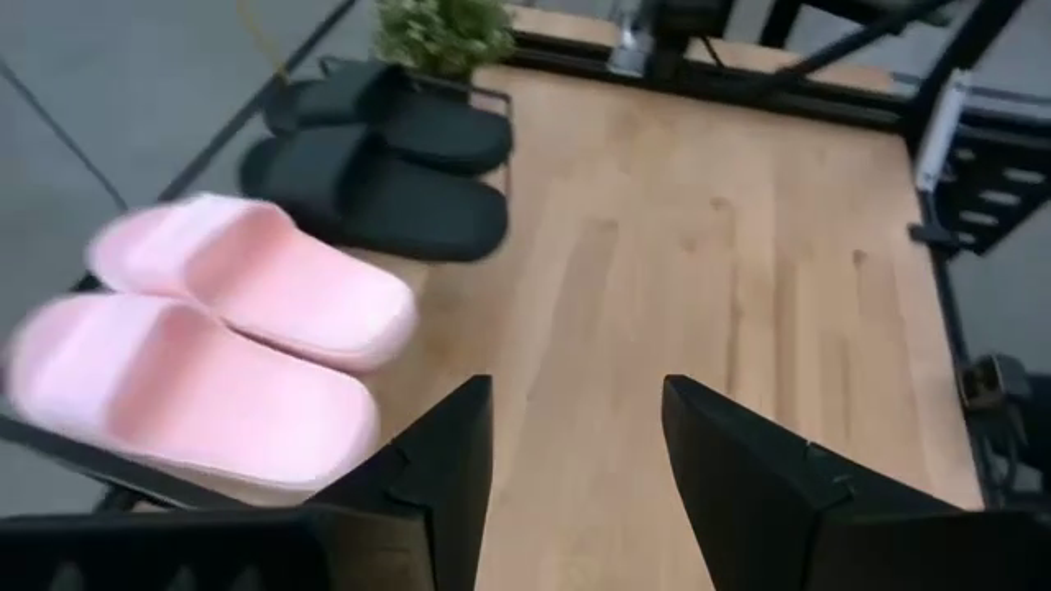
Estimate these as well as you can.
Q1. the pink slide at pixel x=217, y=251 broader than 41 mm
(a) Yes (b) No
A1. a

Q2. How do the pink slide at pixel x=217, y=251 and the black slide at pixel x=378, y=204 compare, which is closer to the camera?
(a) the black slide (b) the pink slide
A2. b

